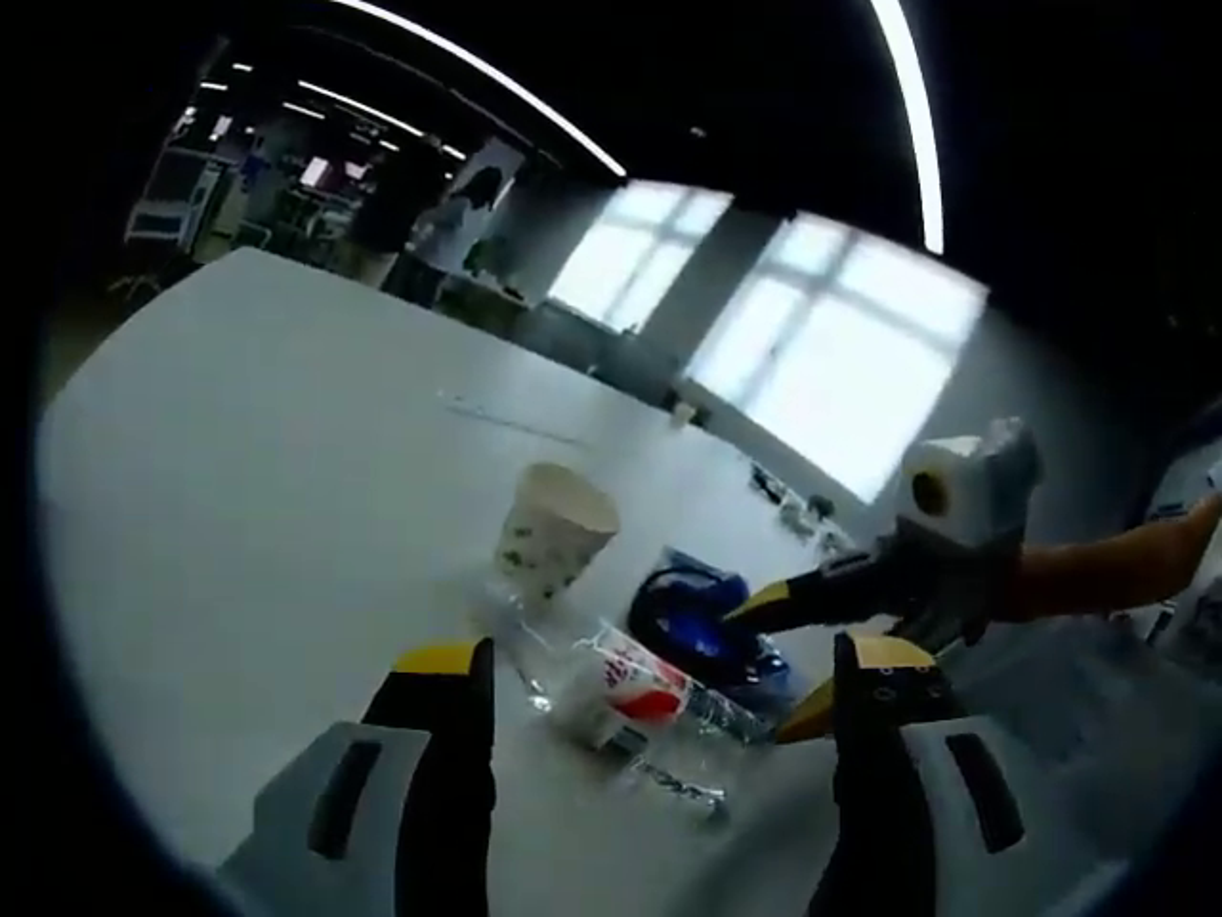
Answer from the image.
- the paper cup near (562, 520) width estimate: 55 millimetres
